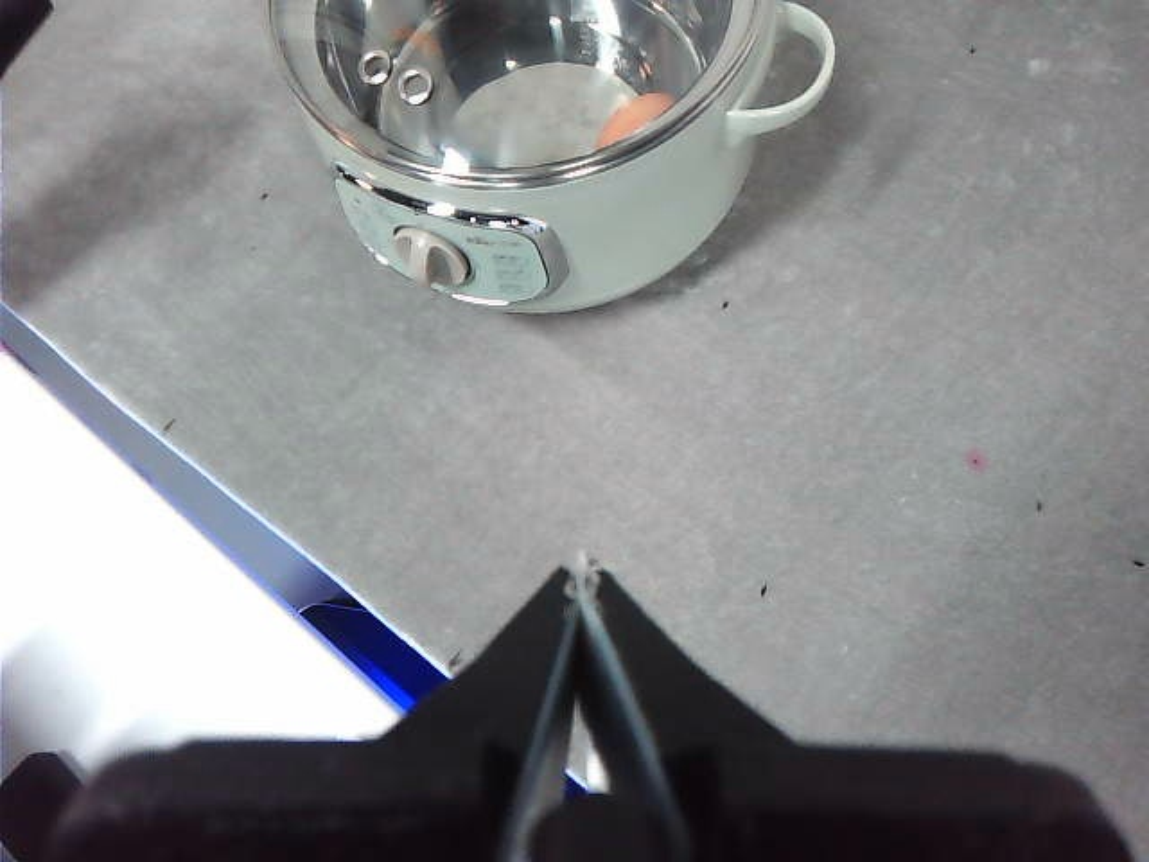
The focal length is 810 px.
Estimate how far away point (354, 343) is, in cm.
47.9
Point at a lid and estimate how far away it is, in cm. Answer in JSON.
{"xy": [464, 90], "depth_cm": 50.3}
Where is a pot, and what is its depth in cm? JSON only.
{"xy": [525, 196], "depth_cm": 35.7}
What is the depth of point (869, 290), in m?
0.47
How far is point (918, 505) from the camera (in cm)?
42.3
